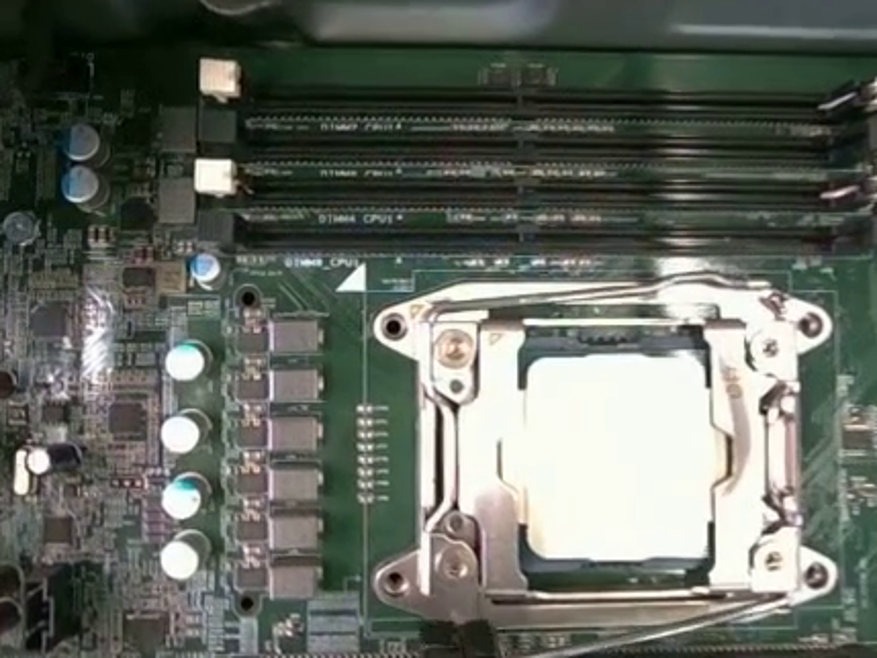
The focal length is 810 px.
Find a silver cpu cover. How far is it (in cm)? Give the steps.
Location: (647, 458)
Edges: (419, 455), (798, 448)
Apparent size = √((798 - 419)² + (455 - 448)²) = 379 px
True size ≈ 8.2 cm
Depth = focal length · true size / apparent size = 810 · 8.2 / 379 = 17.5 cm
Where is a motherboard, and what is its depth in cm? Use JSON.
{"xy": [647, 362], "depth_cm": 17.1}
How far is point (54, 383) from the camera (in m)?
0.17
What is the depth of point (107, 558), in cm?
17.3
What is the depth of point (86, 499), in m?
0.17
